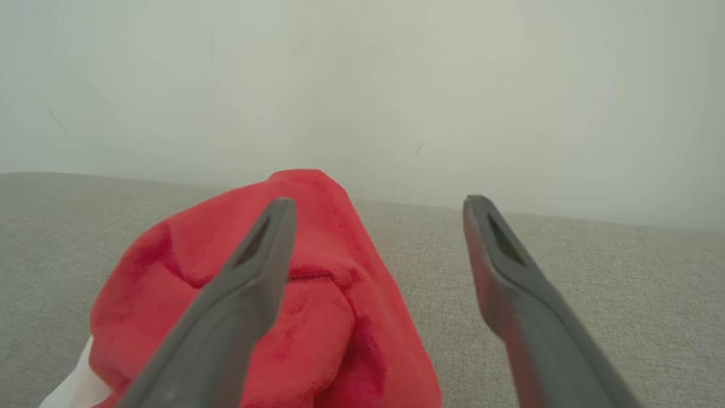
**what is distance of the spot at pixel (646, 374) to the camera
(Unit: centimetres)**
20.9 centimetres

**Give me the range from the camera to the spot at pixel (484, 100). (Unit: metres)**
0.480 metres

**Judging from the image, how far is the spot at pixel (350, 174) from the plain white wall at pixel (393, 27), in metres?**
0.195 metres

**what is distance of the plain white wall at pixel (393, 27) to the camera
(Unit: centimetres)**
47.8 centimetres

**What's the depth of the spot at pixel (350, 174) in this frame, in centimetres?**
57.6 centimetres

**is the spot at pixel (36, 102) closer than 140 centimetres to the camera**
yes

